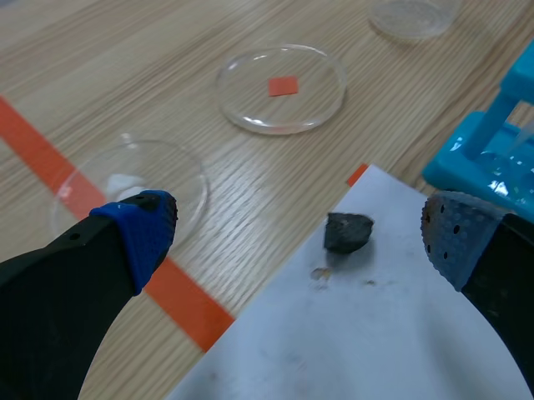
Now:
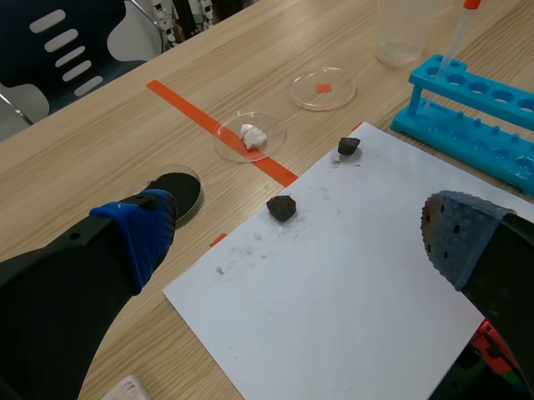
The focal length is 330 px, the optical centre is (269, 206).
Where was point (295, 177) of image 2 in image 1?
[228, 318]
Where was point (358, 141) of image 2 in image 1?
[369, 225]
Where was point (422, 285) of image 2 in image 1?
out of view
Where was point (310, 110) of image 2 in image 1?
[259, 134]
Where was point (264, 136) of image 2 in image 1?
hidden
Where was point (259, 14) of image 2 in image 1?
out of view
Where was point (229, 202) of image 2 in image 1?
out of view
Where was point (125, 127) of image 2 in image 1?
out of view
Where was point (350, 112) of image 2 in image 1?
[339, 140]
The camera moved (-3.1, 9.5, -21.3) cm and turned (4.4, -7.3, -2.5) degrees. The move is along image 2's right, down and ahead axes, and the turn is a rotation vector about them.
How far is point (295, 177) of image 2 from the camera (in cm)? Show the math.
In image 1: (228, 318)
Lens distortion: small
Without the rotation = (228, 318) rotated by (-4.4, 7.3, 2.5) degrees = (264, 345)
Disparity in y = 345 - 177 = 168 px
Pixels from centre = 345 - 206 = 139 px
Depth = (focal length * move down - pixels from centre * move ahead) / disparity = (330 * 9.5 - 139 * (-21.3)) / 168 = (3135 - (-2960.7)) / 168 = 6095.7 / 168 = 36.3 cm
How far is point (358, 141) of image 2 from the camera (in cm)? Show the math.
In image 1: (369, 225)
Lens distortion: small
Without the rotation = (369, 225) rotated by (-4.4, 7.3, 2.5) degrees = (417, 258)
Disparity in y = 258 - 141 = 117 px
Pixels from centre = 258 - 206 = 52 px
Depth = (focal length * move down - pixels from centre * move ahead) / disparity = (330 * 9.5 - 52 * (-21.3)) / 117 = (3135 - (-1107.6)) / 117 = 4242.6 / 117 = 36.3 cm
